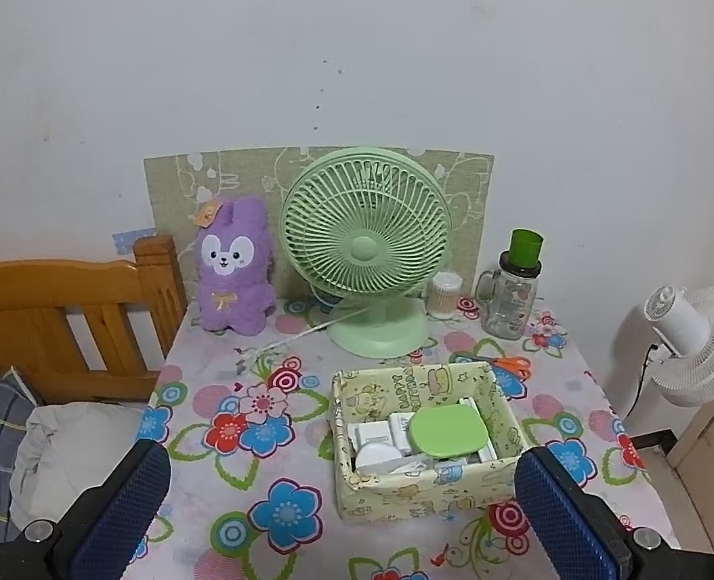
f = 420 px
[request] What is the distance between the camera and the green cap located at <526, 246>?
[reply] 60.7 centimeters
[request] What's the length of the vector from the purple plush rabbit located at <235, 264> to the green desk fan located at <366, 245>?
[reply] 24.9 centimeters
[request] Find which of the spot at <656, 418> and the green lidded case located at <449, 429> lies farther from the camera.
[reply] the spot at <656, 418>
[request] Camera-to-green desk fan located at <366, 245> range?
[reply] 49.3 centimeters
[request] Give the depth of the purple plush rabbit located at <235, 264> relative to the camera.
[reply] 63.7 centimeters
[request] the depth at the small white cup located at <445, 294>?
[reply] 70.8 centimeters
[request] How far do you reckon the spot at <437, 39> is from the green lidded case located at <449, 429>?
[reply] 56.0 centimeters
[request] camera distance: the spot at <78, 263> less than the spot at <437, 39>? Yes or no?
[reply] no
